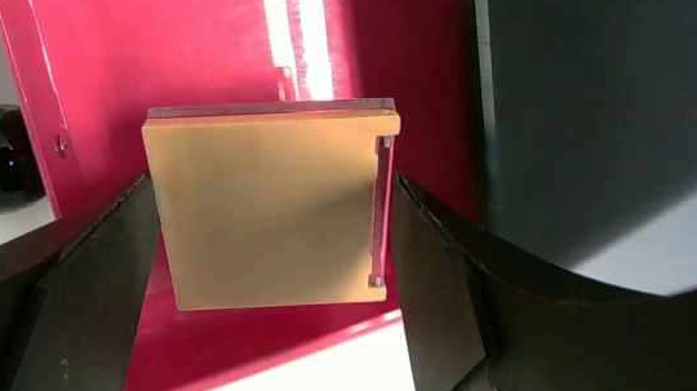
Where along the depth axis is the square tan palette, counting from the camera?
13.3 cm

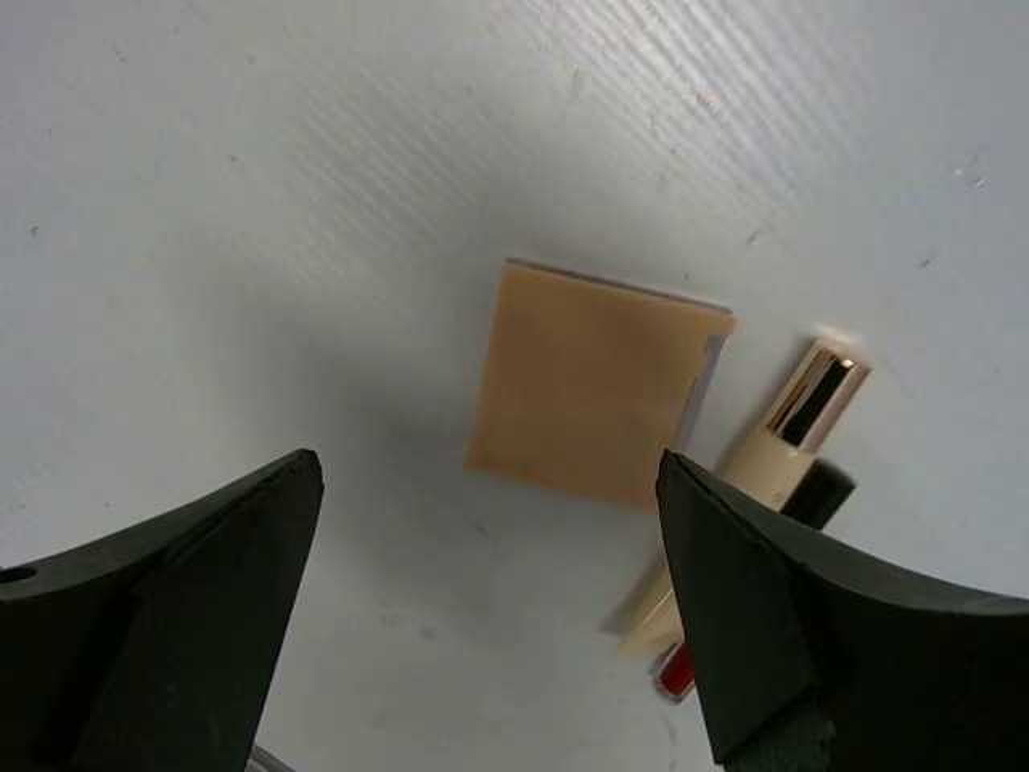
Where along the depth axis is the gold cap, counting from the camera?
17.8 cm

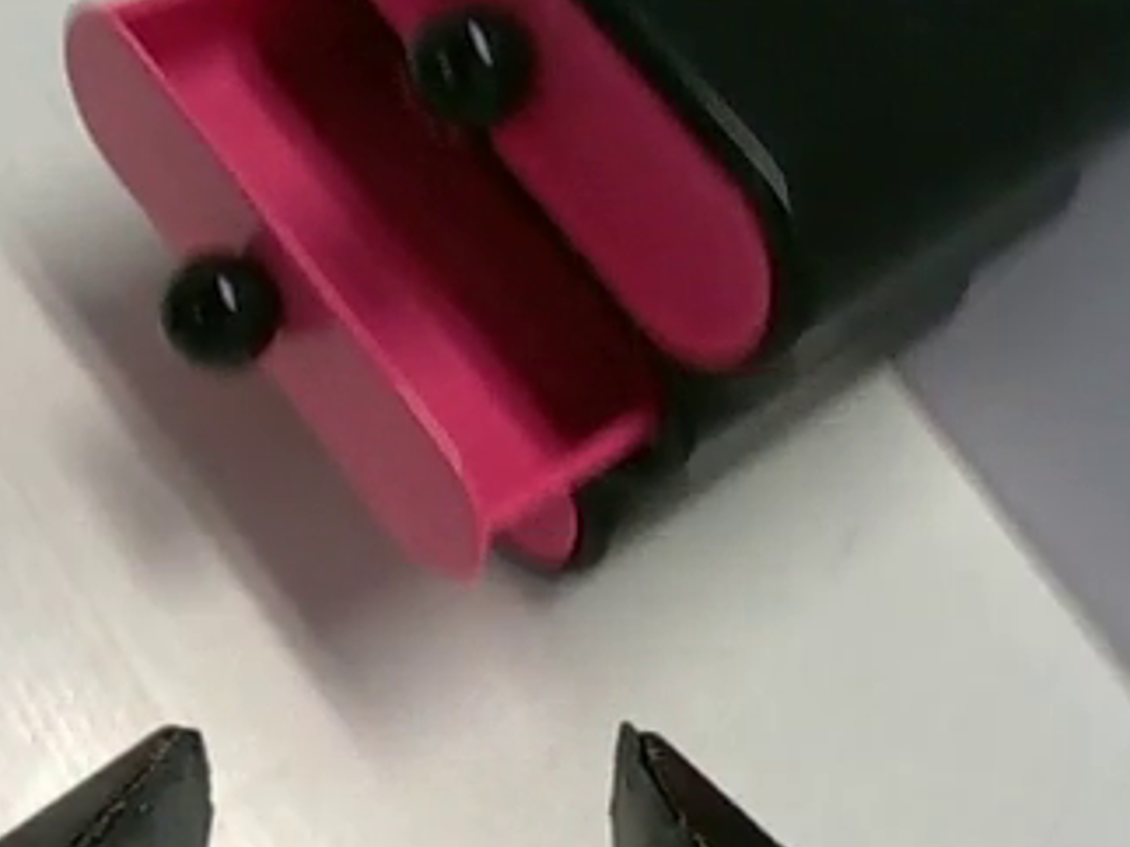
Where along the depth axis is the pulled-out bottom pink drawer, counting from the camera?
37.7 cm

